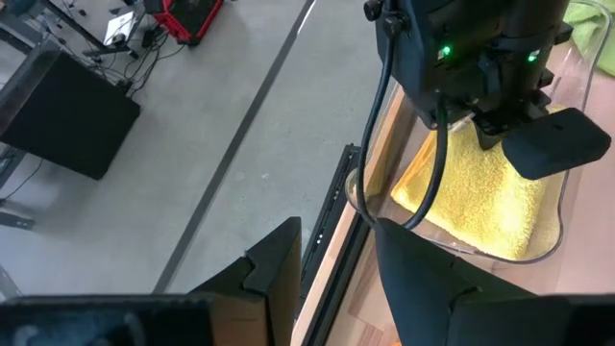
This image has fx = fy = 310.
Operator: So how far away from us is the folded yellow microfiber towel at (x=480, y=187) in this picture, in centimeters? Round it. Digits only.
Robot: 33
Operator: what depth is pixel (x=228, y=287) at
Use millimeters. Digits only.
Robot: 60
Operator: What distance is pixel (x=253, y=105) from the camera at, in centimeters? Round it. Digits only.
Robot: 184
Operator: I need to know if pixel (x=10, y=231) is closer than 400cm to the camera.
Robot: Yes.
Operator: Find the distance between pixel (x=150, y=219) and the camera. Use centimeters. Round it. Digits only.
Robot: 179
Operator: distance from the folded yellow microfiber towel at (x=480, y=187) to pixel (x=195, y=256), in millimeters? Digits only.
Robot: 1497
